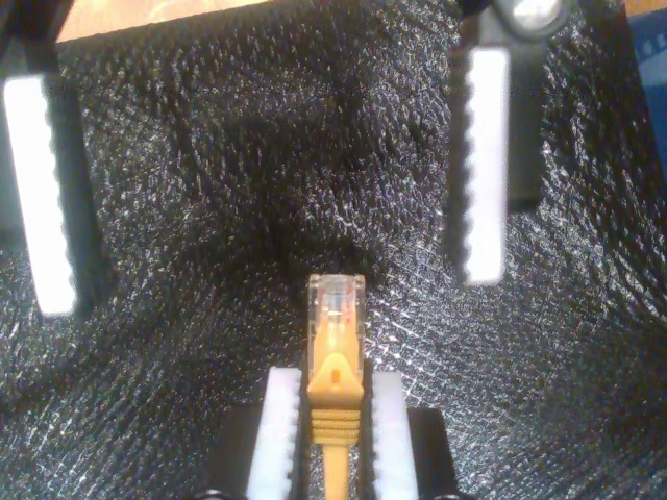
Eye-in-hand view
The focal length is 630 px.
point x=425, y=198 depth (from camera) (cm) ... 44.0
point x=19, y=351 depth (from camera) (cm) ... 44.0
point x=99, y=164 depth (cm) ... 43.9
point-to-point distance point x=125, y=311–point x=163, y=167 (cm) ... 10.3
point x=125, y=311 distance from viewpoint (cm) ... 43.8
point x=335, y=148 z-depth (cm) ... 44.1
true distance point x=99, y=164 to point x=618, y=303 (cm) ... 37.0
